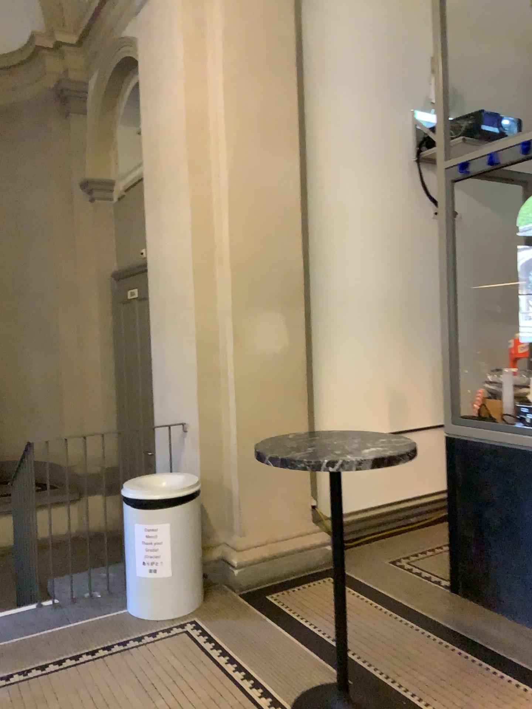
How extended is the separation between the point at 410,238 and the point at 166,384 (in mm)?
2335

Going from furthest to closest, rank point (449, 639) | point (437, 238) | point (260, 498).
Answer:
point (437, 238) > point (260, 498) > point (449, 639)

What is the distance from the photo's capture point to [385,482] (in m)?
4.59

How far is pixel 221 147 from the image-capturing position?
146 inches

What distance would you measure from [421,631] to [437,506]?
1.82 metres

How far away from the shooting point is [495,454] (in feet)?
10.4

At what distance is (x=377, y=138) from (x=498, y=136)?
1649mm

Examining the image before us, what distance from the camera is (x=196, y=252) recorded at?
12.5 ft

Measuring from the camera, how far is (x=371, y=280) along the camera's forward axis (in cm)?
465

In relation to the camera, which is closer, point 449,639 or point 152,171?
point 449,639

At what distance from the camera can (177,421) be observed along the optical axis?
159 inches

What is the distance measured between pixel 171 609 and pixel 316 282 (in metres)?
2.38

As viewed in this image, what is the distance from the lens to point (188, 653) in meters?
2.90

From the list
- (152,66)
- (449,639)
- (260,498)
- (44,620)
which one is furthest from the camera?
(152,66)

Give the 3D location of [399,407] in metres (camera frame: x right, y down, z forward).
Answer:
(1.09, 0.49, 4.78)

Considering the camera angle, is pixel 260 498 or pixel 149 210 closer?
pixel 260 498

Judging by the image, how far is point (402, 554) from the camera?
411 centimetres

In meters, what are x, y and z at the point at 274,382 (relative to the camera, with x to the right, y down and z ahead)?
(0.06, 0.23, 3.86)

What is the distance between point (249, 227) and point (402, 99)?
211cm

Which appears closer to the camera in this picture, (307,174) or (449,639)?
(449,639)

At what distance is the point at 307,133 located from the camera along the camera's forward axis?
4.32 metres

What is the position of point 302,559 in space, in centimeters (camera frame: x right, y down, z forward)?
(24, 139, 386)

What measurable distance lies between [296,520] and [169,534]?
1008 mm
